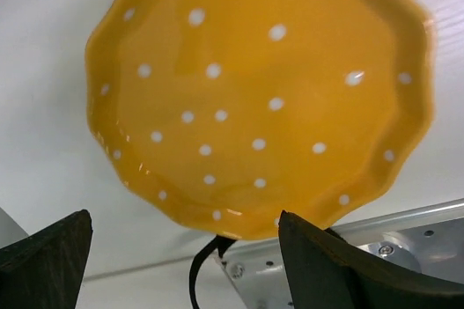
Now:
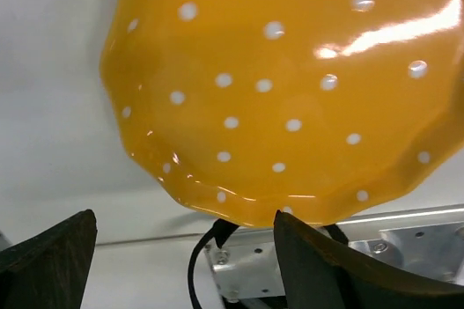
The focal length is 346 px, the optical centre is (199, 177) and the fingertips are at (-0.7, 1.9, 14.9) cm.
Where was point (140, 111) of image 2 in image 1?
[128, 152]
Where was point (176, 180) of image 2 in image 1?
[173, 205]
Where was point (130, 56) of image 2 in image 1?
[110, 111]
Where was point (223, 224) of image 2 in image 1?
[221, 239]
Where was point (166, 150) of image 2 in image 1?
[159, 180]
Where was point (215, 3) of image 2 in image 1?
[162, 60]
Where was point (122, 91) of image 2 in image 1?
[110, 139]
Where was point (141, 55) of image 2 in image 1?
[118, 109]
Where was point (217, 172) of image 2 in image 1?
[207, 194]
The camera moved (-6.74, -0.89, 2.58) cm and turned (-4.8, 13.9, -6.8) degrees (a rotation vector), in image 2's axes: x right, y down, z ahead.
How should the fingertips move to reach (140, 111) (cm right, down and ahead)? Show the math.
In image 1: (128, 152)
Lens distortion: small
Without the rotation = (128, 152) rotated by (4.8, -13.9, 6.8) degrees = (39, 105)
Shift in x = 39 - 140 = -101 px
Pixels from centre = 39 - 199 = -160 px
Depth = (focal length · move right - pixels from centre · move ahead) / shift = (346 · (-6.74) - (-160) · 2.58) / (-101) = (-2332.04 - (-412.8)) / (-101) = -1919.24 / (-101) = 19.0 cm
Right of the camera = (x - centre x) · depth / focal length = (140 - 199) · 19.0 / 346 = -3.2 cm
Down from the camera = (y - centre y) · depth / focal length = (111 - 177) · 19.0 / 346 = -3.6 cm
From the fingertips = (right, down, depth) - fingertips = (-3.2, -3.6, 19.0) - (-0.7, 1.9, 14.9) = (-2.5, -5.5, 4.1) cm
Between the fingers? no
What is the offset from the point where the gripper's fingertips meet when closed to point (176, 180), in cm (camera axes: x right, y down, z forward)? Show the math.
In image 1: (173, 205)
Lens distortion: small
Without the rotation = (173, 205) rotated by (4.8, -13.9, 6.8) degrees = (84, 168)
Shift in x = 84 - 176 = -92 px
Pixels from centre = 84 - 199 = -115 px
Depth = (focal length · move right - pixels from centre · move ahead) / shift = (346 · (-6.74) - (-115) · 2.58) / (-92) = (-2332.04 - (-296.7)) / (-92) = -2035.34 / (-92) = 22.1 cm
Right of the camera = (x - centre x) · depth / focal length = (176 - 199) · 22.1 / 346 = -1.5 cm
Down from the camera = (y - centre y) · depth / focal length = (180 - 177) · 22.1 / 346 = 0.2 cm
From the fingertips = (right, down, depth) - fingertips = (-1.5, 0.2, 22.1) - (-0.7, 1.9, 14.9) = (-0.8, -1.7, 7.2) cm
Between the fingers? no
